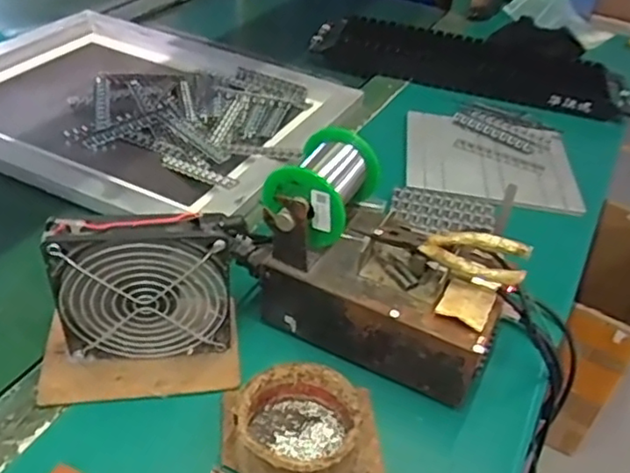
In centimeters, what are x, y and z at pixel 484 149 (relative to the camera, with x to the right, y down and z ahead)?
(21.2, -10.8, 78.8)

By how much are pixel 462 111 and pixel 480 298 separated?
0.46 meters

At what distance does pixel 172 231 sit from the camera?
1.398 ft

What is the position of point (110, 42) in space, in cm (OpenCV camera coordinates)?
(-30.2, -28.7, 94.9)

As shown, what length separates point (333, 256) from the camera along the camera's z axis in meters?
0.50

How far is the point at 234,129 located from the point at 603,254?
0.99 m

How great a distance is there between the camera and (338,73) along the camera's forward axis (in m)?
0.96

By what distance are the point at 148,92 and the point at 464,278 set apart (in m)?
0.51

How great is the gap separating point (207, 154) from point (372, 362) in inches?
12.89

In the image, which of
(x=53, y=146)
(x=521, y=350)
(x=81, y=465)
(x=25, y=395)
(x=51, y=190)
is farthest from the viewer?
(x=53, y=146)

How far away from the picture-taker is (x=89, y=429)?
0.44 m

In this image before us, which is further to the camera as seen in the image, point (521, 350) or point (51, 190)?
point (51, 190)

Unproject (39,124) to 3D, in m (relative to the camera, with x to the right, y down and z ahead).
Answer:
(-0.332, -0.135, 0.771)

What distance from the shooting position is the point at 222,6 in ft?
4.20

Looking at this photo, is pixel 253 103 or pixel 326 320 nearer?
pixel 326 320

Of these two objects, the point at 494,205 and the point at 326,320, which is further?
the point at 494,205

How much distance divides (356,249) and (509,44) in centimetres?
68.2

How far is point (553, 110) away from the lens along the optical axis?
2.982 feet

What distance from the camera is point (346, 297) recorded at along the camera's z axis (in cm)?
46.8

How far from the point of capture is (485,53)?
97.6 centimetres

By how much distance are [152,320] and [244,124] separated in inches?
14.82

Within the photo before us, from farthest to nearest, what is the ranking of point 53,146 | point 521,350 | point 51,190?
point 53,146 > point 51,190 > point 521,350

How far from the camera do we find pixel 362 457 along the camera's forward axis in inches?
17.29
